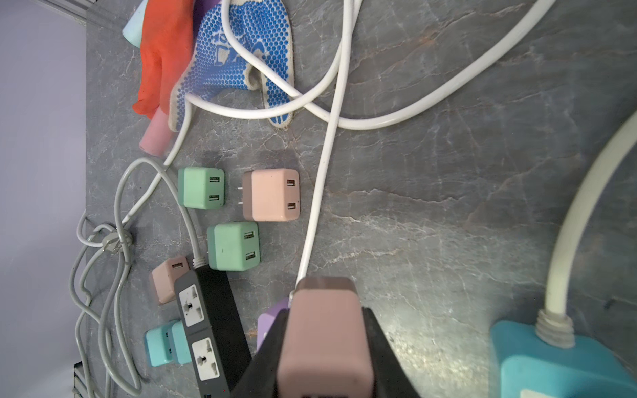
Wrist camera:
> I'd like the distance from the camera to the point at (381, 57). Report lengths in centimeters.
16.2 cm
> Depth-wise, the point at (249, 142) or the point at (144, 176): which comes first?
The point at (249, 142)
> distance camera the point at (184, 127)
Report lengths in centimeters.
27.5 cm
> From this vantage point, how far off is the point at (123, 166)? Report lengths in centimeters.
39.2 cm
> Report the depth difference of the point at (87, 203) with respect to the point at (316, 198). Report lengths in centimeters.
30.3 cm
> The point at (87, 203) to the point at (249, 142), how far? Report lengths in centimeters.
48.0 cm
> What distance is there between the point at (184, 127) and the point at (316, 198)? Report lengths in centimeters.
20.1 cm
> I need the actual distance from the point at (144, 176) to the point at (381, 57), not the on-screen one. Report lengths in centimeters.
37.1 cm
